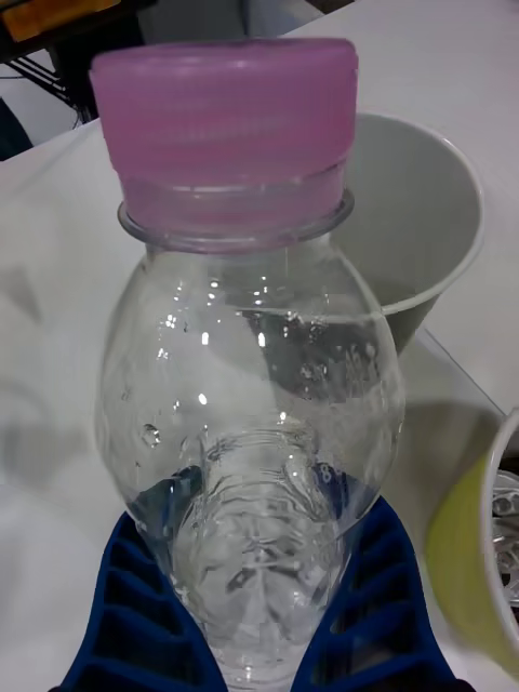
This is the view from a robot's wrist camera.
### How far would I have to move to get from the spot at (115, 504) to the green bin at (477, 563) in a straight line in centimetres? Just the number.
35.0

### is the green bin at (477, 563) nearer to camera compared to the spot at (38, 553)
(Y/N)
Y

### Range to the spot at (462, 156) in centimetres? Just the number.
31.4

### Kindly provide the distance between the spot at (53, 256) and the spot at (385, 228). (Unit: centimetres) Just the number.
47.2

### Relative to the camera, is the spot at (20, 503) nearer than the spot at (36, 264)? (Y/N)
Y

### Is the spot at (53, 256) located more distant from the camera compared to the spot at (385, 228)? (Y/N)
Y

